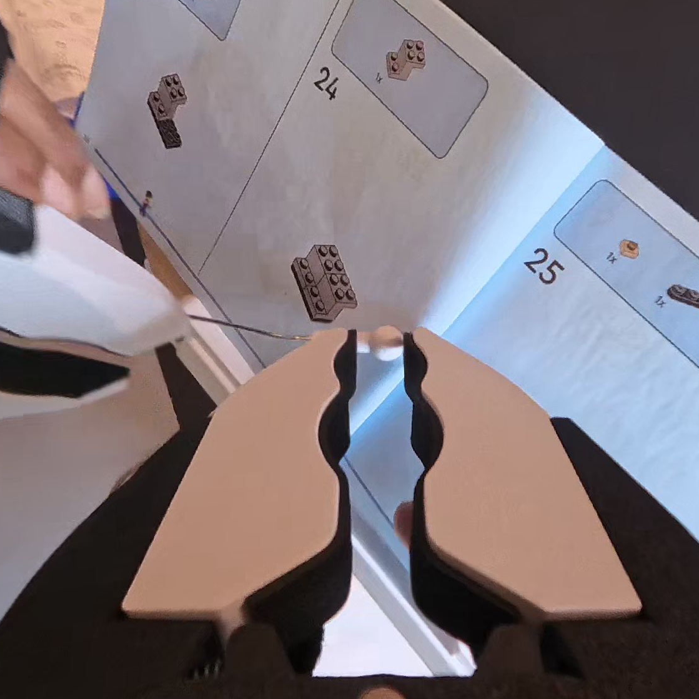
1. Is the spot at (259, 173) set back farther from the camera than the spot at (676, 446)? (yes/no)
Yes.
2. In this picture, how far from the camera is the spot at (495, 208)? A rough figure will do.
Roughly 5 inches.
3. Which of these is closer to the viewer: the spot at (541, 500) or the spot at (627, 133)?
The spot at (541, 500) is nearer.
